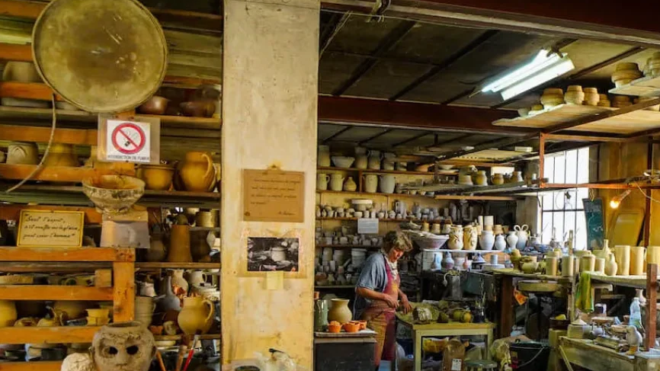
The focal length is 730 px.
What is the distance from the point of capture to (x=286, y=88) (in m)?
4.15

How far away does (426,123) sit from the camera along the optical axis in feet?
28.4

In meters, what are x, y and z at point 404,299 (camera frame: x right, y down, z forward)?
(0.88, 1.34, 8.63)

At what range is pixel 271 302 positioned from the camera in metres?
4.05

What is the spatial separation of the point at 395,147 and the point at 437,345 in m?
6.07

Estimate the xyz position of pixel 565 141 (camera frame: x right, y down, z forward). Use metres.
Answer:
(3.80, -0.74, 11.57)

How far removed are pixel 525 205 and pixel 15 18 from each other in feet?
34.6

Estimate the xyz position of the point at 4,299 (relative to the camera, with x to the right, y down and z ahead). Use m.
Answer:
(-1.56, 0.58, 3.99)

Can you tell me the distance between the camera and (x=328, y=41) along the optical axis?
5.55 meters

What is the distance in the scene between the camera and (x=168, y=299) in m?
4.79

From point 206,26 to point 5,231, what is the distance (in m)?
1.93

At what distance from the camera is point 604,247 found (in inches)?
350

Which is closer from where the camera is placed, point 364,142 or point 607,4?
point 607,4

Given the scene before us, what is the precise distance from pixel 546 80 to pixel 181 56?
3.16 m

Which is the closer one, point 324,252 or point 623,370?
point 623,370

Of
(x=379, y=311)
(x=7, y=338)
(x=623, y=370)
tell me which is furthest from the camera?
(x=379, y=311)

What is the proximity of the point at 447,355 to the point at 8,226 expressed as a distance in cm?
537

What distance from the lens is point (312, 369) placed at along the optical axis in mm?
4135

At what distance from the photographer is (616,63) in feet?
19.0

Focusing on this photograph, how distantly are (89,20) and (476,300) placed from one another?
822 centimetres

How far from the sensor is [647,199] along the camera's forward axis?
29.5 feet

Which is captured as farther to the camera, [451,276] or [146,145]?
[451,276]

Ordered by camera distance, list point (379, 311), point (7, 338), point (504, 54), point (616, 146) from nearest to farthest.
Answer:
point (7, 338) < point (504, 54) < point (379, 311) < point (616, 146)
